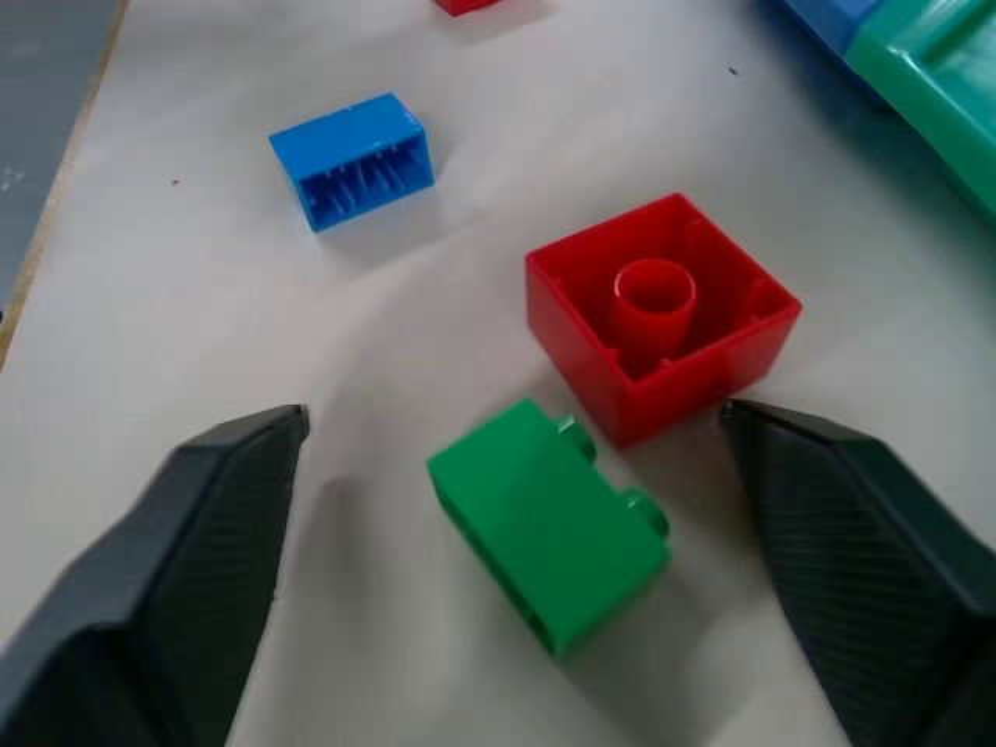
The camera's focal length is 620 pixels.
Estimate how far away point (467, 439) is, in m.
0.095
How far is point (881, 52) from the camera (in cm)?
12.2
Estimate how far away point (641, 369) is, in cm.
10.8
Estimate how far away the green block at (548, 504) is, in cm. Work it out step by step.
Physical size ≈ 3.3 cm
Opposite edges: (488, 421), (621, 603)
Size in pixels = √((621 - 488)² + (603 - 421)²) = 225 px
Distance = focal length × physical size / size in pixels = 620 × 3.3 / 225 = 9.1 cm
